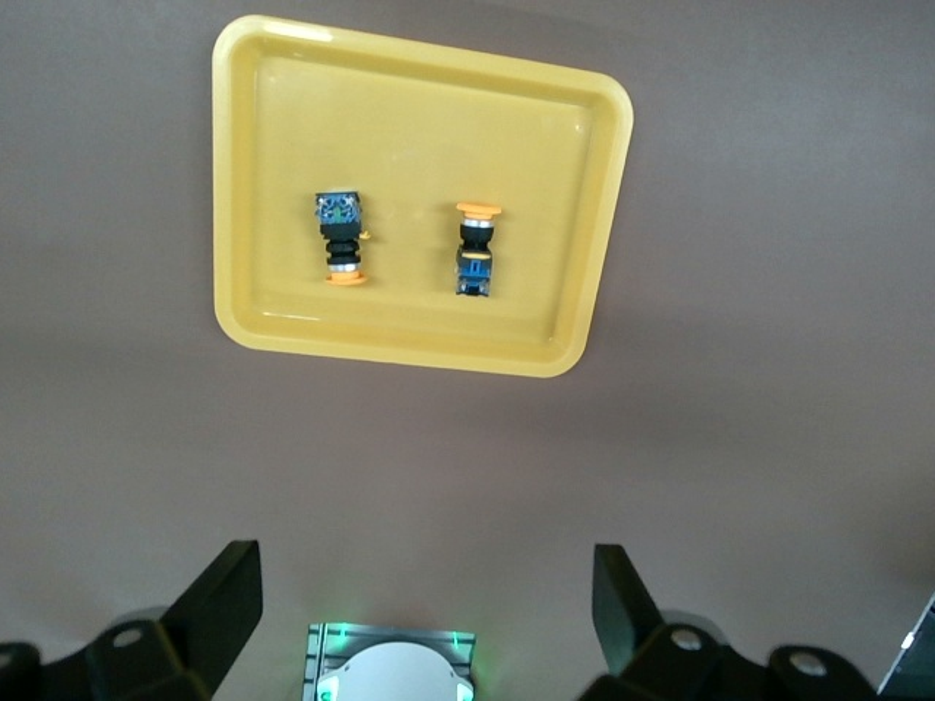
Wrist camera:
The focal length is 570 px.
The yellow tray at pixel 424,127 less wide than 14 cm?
nope
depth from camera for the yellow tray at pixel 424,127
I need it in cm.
47.9 cm
